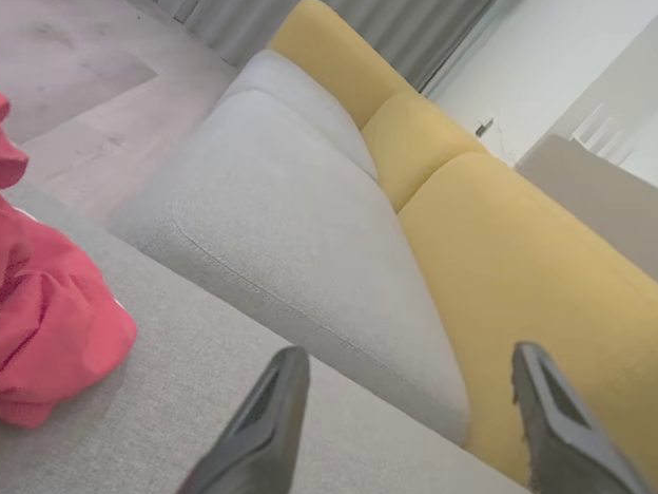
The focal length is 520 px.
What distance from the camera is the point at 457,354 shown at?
3.178ft

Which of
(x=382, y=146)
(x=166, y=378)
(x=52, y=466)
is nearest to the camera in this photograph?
(x=52, y=466)

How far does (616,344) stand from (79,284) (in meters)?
0.692

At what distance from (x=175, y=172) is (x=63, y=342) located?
55.9cm

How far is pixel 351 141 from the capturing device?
2.037m

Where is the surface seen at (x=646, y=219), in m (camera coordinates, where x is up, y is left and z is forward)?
(0.078, -0.804, 1.223)

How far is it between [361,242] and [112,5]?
2342mm

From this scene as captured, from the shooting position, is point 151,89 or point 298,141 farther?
point 151,89

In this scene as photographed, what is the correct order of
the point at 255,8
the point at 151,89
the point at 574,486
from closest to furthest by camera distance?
the point at 574,486 < the point at 151,89 < the point at 255,8

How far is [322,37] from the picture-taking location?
9.208 feet

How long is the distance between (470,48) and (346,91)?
1060 mm

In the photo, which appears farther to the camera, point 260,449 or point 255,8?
point 255,8

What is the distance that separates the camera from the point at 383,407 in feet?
1.662

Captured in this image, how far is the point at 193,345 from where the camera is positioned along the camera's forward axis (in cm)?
38.4

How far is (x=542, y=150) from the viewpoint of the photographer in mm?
1873

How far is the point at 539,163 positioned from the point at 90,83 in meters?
1.488

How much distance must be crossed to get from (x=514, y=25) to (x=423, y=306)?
2.534m

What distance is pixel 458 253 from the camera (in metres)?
1.219

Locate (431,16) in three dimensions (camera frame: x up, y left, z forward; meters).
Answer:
(1.526, -0.694, 3.567)

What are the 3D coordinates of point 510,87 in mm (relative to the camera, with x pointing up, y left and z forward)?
(755, -859, 2440)

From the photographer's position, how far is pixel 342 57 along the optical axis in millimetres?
2811

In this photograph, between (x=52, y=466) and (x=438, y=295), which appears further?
(x=438, y=295)

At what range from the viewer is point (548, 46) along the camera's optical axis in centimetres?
235.1
